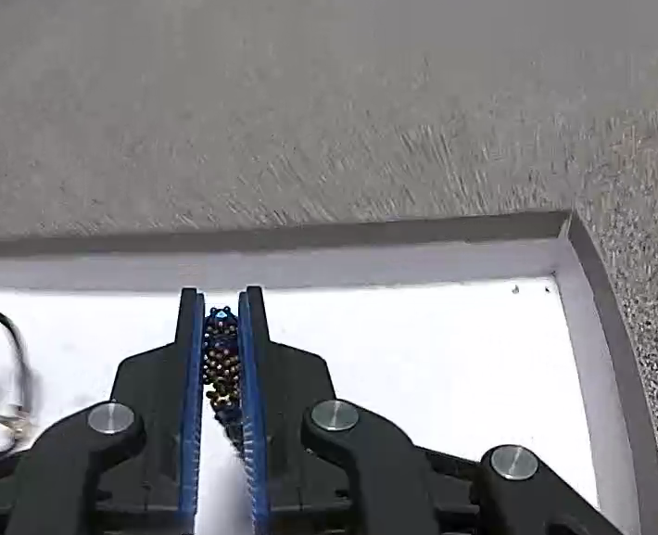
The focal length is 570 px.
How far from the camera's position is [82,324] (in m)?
0.233

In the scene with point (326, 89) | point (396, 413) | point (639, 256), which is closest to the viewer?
point (396, 413)

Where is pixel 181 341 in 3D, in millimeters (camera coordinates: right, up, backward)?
(-26, -14, -100)

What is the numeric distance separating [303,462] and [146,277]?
173 millimetres

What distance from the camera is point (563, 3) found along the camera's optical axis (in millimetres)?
400

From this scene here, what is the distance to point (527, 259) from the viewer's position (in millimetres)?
215

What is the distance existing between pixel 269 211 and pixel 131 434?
20.6 cm

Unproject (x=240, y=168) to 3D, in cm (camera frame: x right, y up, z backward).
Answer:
(-4.7, 5.3, -30.0)

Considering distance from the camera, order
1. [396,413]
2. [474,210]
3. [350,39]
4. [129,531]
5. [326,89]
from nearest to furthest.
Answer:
[129,531]
[396,413]
[474,210]
[326,89]
[350,39]

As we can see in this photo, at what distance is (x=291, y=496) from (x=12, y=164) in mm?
336

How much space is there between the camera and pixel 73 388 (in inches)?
8.26

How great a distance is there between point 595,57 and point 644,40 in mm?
58

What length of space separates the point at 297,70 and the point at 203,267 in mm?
196

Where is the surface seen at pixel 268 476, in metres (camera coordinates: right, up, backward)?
(-0.007, -0.029, -0.075)

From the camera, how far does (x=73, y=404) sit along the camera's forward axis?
20.5 centimetres

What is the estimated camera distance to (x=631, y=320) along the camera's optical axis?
20.9cm

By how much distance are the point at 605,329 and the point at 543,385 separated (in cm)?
3.1

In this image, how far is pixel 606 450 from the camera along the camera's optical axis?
162 mm

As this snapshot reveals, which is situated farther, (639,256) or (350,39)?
(350,39)

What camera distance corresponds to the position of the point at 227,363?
0.119 m

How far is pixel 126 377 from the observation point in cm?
9.0

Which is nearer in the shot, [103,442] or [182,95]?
[103,442]

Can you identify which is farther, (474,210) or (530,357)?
(474,210)
